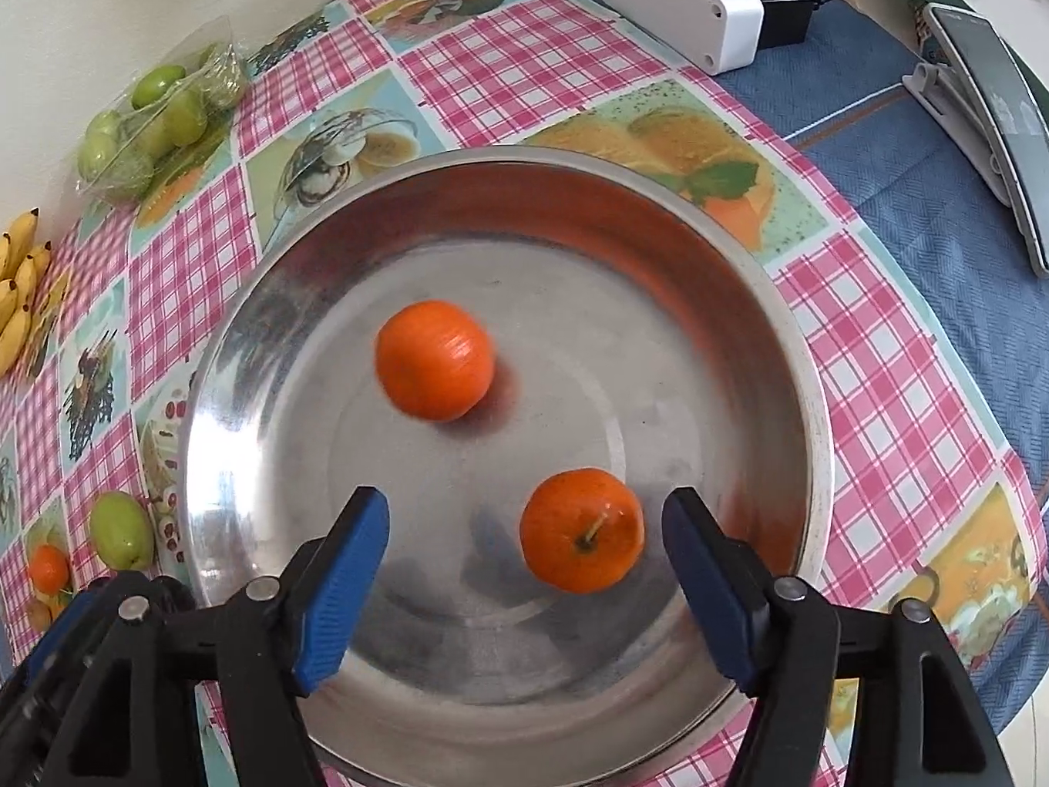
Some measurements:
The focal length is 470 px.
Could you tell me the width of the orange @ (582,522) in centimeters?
approx. 3.5 cm
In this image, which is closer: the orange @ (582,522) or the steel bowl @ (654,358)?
the orange
